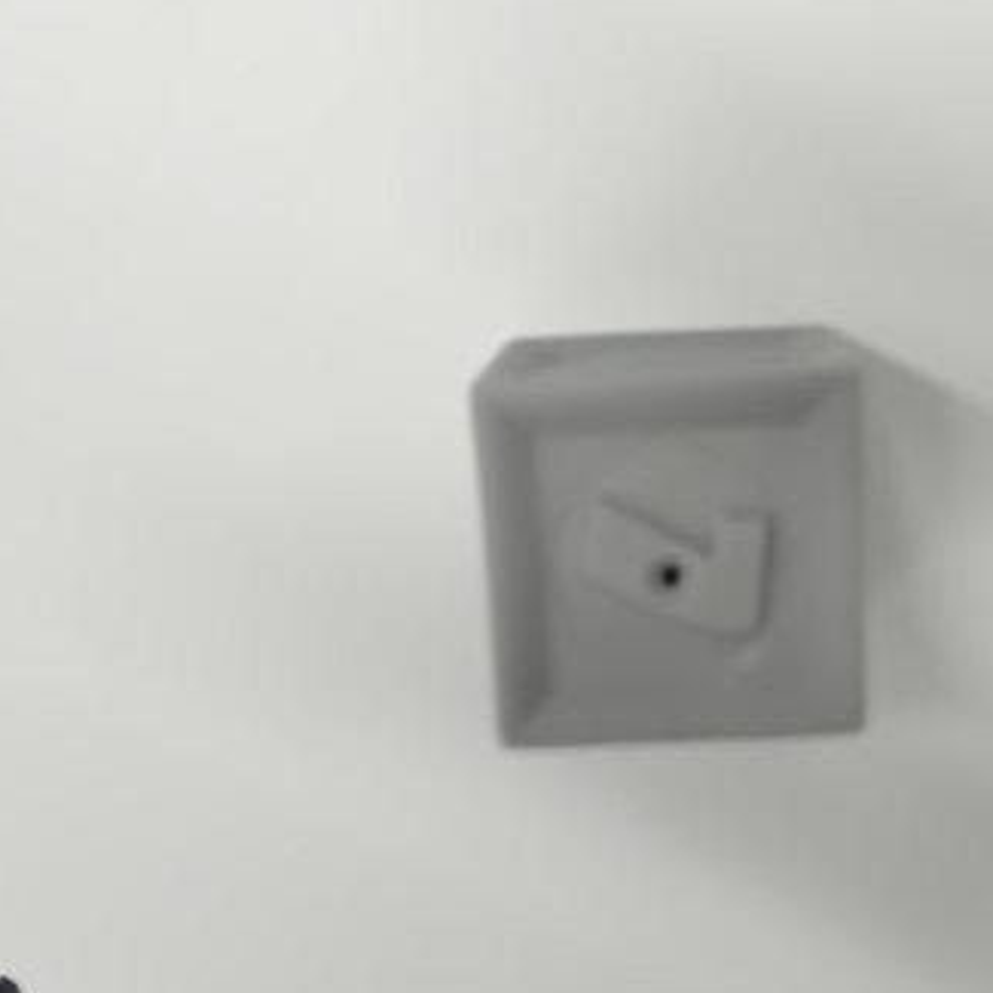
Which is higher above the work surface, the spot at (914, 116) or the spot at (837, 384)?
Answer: The spot at (837, 384)
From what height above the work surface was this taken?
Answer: 10.3 in
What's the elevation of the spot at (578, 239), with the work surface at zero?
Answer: 0.0 in
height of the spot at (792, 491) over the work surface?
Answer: 2.0 in
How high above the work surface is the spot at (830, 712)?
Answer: 2.0 in
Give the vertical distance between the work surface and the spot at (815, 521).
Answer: 2.0 in
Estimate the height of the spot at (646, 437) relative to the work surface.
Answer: 2.0 in
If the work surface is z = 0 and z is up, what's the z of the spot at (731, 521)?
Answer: 2.0 in
